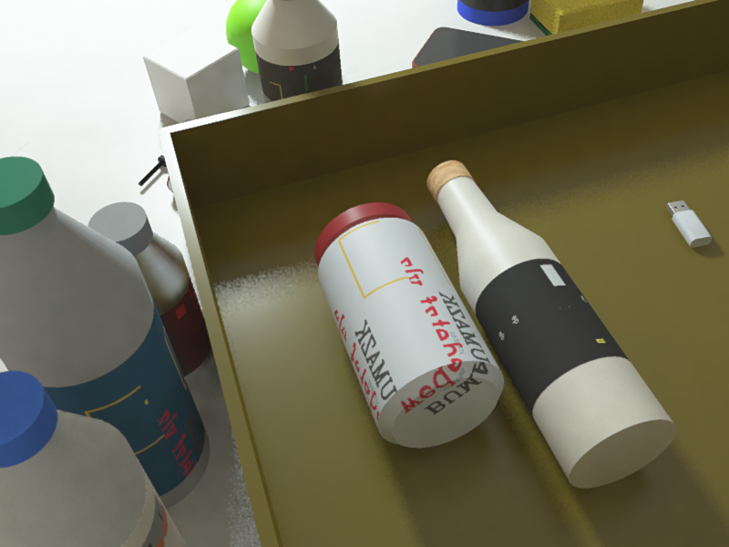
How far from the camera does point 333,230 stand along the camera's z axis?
0.46 metres

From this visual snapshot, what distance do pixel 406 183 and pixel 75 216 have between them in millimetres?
254

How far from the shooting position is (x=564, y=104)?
0.62 metres

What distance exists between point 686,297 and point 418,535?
23.7 centimetres

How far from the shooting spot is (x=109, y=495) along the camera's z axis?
281 mm

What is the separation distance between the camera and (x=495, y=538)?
39.2 cm

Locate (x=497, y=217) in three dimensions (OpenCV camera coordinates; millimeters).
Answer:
(84, -35, 478)

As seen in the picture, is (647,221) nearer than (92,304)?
No

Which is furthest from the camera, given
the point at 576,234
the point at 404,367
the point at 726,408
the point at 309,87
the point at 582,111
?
the point at 582,111

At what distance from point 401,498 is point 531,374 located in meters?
0.10

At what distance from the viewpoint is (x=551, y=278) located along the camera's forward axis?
431 millimetres

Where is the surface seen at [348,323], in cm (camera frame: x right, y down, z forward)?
(-0.9, 2.8, 42.5)

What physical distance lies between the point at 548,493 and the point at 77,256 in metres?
0.27

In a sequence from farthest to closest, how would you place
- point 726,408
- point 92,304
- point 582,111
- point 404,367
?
point 582,111 > point 726,408 > point 404,367 > point 92,304

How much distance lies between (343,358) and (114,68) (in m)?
0.41

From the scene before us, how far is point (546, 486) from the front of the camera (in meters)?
0.41

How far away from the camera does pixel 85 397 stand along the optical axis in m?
0.33

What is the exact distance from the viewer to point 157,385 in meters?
0.36

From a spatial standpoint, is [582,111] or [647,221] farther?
[582,111]

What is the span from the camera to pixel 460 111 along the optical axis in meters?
0.59

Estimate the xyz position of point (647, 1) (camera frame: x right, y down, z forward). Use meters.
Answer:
(0.277, -0.266, 0.744)

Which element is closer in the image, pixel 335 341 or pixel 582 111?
pixel 335 341

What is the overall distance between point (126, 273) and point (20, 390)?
79 mm
